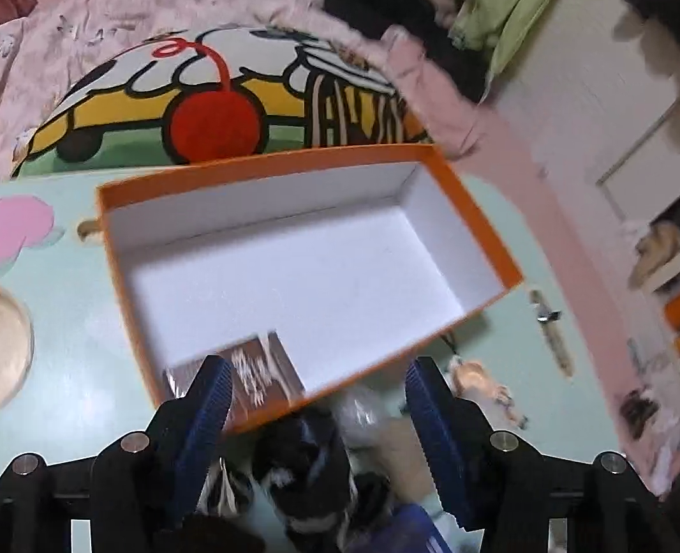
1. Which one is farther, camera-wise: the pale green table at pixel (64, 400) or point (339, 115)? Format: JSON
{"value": "point (339, 115)"}
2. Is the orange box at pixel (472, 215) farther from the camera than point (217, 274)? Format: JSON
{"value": true}
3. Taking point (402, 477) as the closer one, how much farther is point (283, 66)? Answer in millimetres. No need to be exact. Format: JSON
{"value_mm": 112}
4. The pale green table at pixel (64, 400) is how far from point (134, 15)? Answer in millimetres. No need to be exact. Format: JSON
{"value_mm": 714}
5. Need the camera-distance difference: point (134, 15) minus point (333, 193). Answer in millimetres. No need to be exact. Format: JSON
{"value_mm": 263}
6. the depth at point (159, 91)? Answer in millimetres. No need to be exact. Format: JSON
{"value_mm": 250}
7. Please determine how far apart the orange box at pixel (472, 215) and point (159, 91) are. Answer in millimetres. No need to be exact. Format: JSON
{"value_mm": 254}
